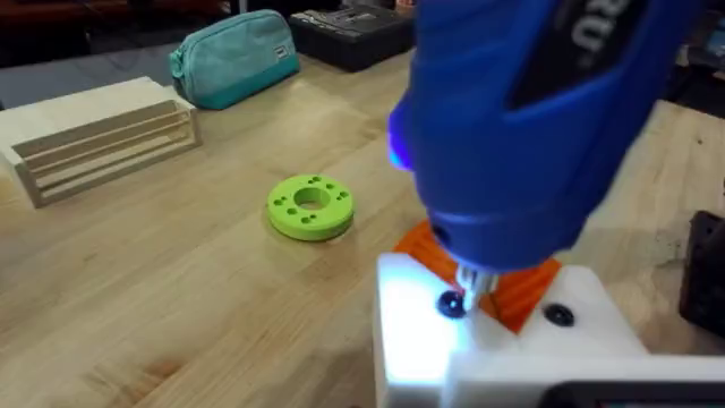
closer: the teal pouch or the bright green disc:
the bright green disc
the bright green disc grip opening:
84 mm
